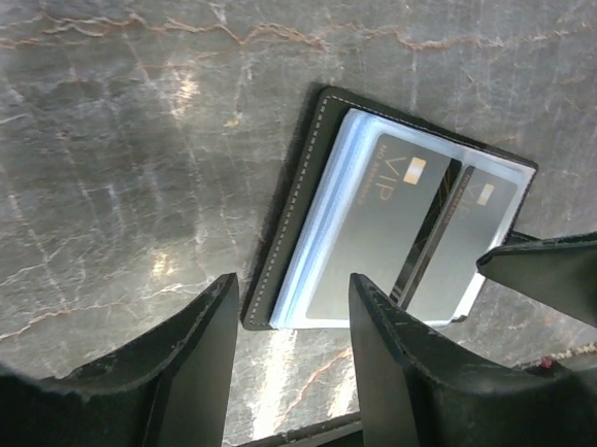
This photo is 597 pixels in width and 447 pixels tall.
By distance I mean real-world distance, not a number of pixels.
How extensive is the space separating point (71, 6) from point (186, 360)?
0.322 feet

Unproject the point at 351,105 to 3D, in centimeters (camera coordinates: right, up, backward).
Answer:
(2.0, 4.5, -16.9)

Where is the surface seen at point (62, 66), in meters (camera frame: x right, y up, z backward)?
(-0.064, 0.043, -0.121)

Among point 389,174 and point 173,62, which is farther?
point 389,174

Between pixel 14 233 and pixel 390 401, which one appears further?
pixel 14 233

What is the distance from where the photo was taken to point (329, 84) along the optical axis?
0.541 ft

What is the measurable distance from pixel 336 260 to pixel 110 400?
0.486 feet

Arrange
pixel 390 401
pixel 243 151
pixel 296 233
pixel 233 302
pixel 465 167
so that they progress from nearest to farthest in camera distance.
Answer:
pixel 390 401 → pixel 233 302 → pixel 243 151 → pixel 296 233 → pixel 465 167

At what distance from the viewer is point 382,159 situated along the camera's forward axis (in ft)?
0.584

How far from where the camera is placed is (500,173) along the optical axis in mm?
223

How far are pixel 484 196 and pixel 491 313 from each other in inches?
4.40

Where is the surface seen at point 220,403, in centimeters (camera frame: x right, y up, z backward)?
(-1.9, -4.4, -10.8)

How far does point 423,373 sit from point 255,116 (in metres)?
0.110

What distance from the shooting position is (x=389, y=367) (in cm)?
8.1

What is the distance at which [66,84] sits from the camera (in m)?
0.123

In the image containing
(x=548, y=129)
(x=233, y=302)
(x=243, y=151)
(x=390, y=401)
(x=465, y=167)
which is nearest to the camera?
(x=390, y=401)

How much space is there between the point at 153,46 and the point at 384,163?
95 mm

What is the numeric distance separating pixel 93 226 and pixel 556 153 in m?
0.248

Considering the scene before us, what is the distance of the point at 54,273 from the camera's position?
0.467 feet

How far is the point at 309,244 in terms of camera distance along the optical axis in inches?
7.07

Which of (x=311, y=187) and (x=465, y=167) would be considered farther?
(x=465, y=167)

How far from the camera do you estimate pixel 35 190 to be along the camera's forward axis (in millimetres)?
130

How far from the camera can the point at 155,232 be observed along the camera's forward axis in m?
0.154
